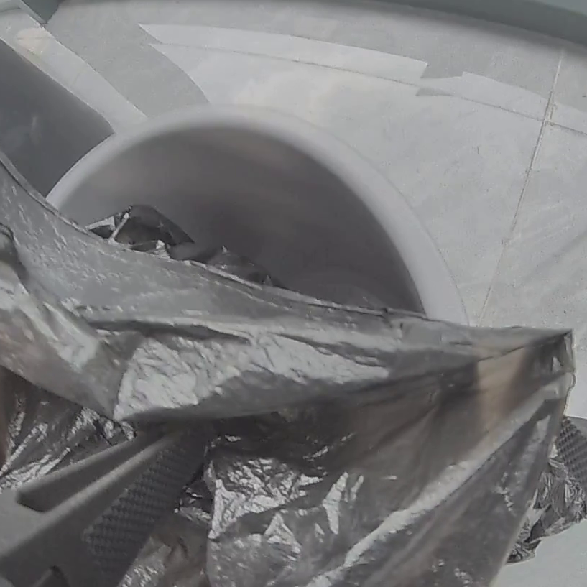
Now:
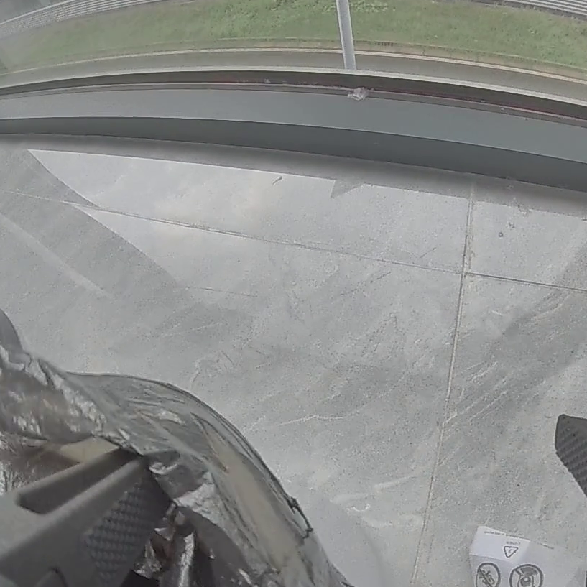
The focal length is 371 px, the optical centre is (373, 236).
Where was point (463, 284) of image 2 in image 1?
[542, 131]
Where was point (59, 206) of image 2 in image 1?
[174, 47]
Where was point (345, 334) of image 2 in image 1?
[432, 155]
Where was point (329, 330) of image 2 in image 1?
[418, 151]
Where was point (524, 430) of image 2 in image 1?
[578, 264]
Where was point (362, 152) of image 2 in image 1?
[464, 8]
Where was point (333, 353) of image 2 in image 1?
[419, 169]
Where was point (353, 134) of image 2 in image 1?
out of view
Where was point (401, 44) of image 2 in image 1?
out of view
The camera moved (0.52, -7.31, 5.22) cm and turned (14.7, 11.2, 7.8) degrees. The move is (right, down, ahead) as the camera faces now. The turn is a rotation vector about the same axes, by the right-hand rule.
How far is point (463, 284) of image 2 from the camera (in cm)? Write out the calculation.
Same point in image 1: (542, 131)
Lens distortion: too large to triangulate
Estimated depth ≈ 33.5 cm
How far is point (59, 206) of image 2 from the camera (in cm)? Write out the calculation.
Same point in image 1: (174, 47)
Lens distortion: too large to triangulate
Estimated depth ≈ 42.1 cm
